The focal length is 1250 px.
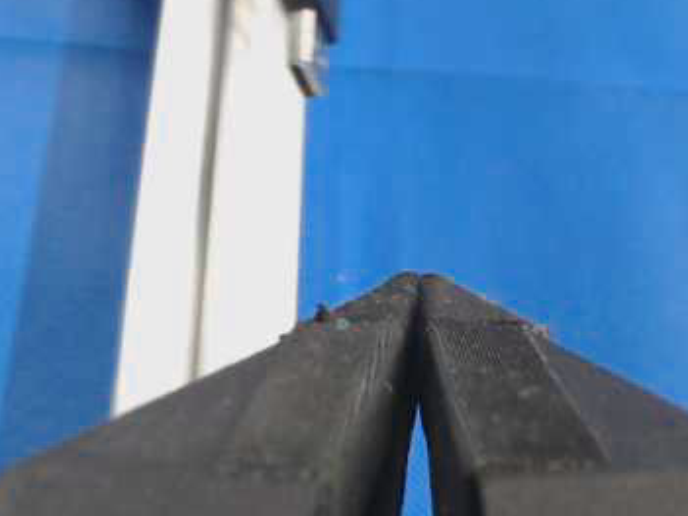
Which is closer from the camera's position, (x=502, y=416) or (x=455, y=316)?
(x=502, y=416)

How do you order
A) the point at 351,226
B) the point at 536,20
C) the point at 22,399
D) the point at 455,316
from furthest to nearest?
the point at 536,20
the point at 351,226
the point at 22,399
the point at 455,316

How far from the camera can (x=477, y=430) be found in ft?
0.28

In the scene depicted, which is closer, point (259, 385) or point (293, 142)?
point (259, 385)

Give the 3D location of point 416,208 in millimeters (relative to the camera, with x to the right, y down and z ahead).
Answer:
(16, -11, 271)

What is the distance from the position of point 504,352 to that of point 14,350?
0.15 m

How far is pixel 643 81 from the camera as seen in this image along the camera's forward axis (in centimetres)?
30.1

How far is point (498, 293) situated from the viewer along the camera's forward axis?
0.854 ft

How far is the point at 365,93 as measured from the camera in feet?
0.95

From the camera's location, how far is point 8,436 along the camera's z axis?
0.23m

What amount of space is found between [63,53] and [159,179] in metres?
0.06

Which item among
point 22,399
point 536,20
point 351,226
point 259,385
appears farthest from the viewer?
point 536,20

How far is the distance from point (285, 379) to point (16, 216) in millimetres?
169

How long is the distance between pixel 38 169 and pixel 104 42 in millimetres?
39

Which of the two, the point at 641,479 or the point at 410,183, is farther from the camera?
the point at 410,183

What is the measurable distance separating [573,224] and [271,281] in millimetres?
78

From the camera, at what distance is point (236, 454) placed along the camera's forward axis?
82 mm

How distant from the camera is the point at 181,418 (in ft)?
0.30

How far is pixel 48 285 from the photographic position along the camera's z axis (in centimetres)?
24.9

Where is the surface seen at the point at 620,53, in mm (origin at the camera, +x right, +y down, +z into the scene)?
(68, -50, 305)

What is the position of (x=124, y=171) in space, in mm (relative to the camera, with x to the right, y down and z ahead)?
(-46, -18, 267)

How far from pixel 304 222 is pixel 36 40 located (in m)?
0.08

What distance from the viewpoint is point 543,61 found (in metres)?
0.30
